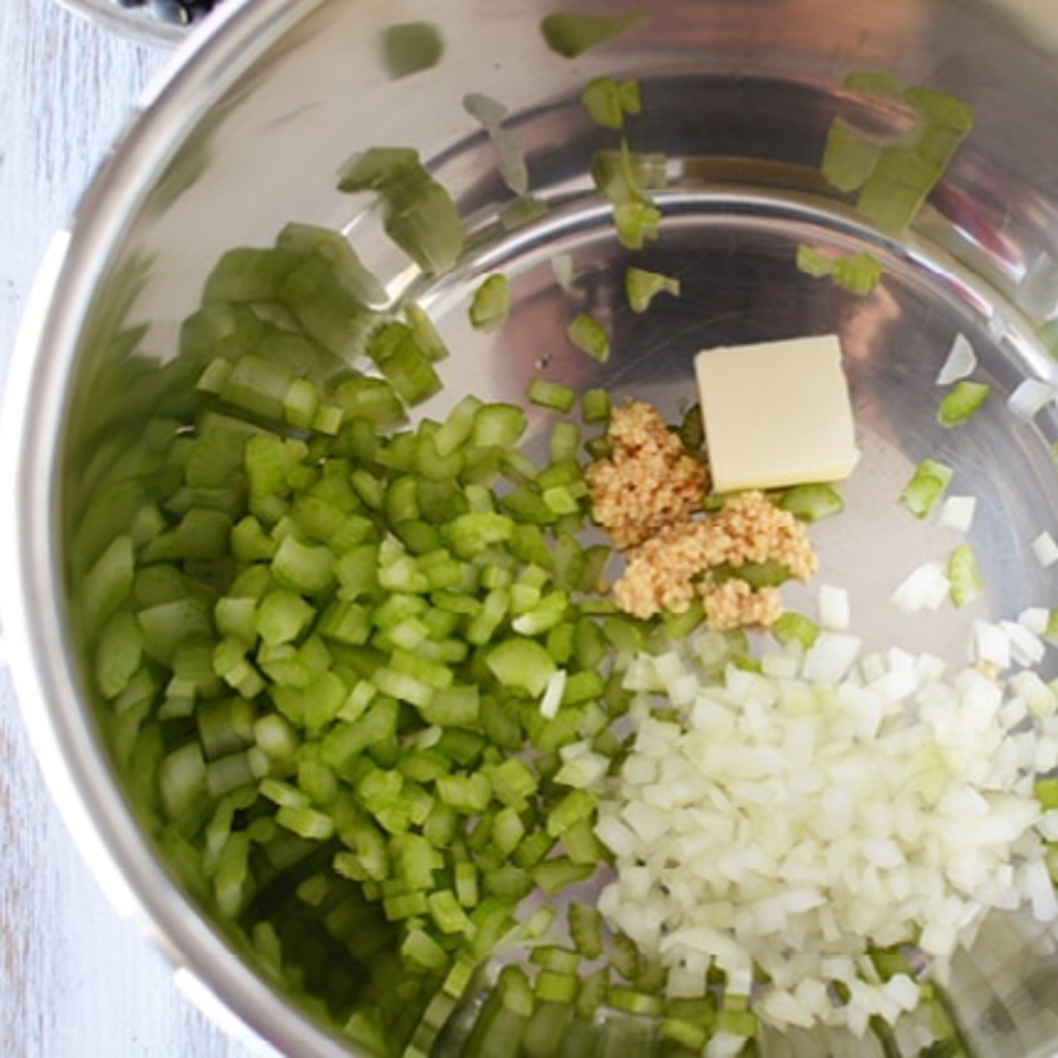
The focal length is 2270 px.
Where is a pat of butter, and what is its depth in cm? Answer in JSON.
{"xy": [776, 414], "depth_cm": 47.7}
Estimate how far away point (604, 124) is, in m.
0.487
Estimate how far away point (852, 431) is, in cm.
48.7
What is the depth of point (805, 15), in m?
0.463
